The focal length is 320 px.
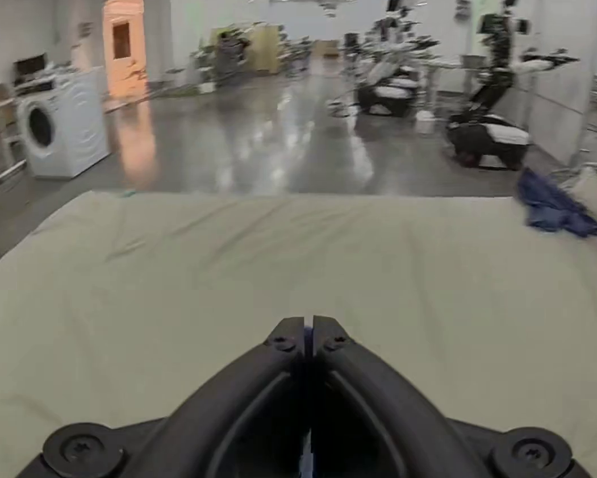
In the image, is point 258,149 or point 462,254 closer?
point 462,254

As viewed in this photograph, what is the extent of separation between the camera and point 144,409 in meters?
0.408

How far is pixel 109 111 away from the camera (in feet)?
15.198

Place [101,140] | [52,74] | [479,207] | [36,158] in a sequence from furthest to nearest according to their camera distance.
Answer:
[101,140], [36,158], [52,74], [479,207]

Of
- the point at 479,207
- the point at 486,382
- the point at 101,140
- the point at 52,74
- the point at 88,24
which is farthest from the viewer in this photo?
the point at 88,24

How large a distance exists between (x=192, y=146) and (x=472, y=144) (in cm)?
250.7

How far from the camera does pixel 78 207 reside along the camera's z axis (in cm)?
92.0

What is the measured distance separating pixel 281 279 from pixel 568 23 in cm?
319.7

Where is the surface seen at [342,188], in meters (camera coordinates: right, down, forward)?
(0.292, -0.334, 2.116)

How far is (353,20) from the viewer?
565.5 cm

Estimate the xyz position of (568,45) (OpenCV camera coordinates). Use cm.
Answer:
(237.6, -155.6, 177.5)

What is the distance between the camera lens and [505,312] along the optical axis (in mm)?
536

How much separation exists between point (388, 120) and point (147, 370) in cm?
378.7

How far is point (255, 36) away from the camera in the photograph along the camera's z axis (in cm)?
579.9

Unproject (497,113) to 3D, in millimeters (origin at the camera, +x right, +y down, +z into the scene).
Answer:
(2566, -1506, 3381)

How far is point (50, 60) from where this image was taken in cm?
496.1

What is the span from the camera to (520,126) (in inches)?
113.52

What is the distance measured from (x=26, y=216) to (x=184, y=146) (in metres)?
1.615

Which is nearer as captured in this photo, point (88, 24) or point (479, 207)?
point (479, 207)

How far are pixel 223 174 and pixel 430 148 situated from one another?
1.878 meters

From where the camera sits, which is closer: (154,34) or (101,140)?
(101,140)

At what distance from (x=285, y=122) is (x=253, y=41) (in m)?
3.739

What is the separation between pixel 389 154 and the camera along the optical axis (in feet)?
8.640
